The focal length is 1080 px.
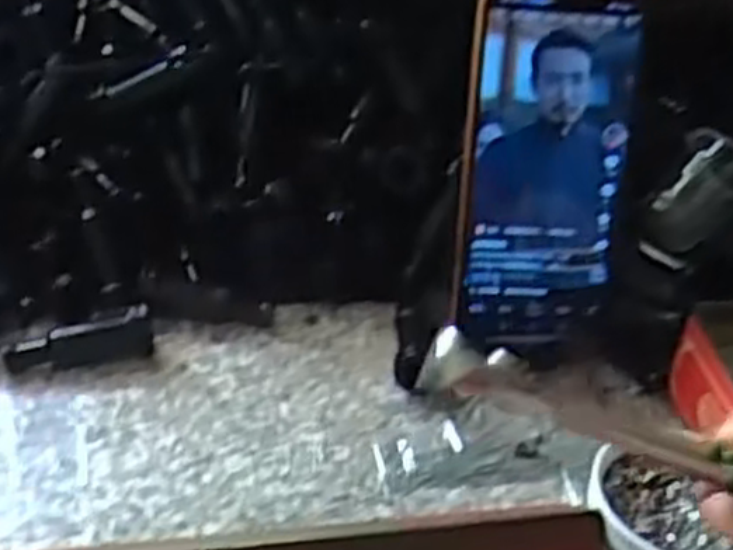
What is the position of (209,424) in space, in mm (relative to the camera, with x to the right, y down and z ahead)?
(-69, 66, 478)

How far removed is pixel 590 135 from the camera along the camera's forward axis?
0.493m

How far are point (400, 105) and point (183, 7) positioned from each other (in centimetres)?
13.4

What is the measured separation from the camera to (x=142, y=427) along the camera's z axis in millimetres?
473

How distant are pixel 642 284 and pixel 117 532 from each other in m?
0.283

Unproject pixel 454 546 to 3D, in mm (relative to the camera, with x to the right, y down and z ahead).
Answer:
(34, 106, 424)

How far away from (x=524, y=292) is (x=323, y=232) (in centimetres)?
10.3

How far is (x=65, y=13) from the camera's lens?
58.9 centimetres

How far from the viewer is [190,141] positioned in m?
0.545

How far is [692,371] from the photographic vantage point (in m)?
0.502

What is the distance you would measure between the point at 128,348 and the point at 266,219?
0.090m

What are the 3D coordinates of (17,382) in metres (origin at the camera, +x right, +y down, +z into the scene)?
(-0.157, 0.048, 0.487)

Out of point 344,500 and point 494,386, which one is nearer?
point 494,386

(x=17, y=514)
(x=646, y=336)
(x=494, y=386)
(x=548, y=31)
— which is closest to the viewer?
(x=494, y=386)

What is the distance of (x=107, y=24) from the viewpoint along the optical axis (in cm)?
56.3

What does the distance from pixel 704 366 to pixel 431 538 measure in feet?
0.513

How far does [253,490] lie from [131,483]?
0.050m

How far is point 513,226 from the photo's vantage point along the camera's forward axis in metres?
0.503

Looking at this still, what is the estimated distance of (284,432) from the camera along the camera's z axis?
481 mm

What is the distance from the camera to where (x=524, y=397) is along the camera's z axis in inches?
14.08

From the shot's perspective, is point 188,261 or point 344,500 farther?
point 188,261

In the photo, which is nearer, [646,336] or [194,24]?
[646,336]

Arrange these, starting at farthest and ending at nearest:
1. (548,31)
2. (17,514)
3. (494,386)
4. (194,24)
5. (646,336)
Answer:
(194,24) > (646,336) > (548,31) > (17,514) > (494,386)
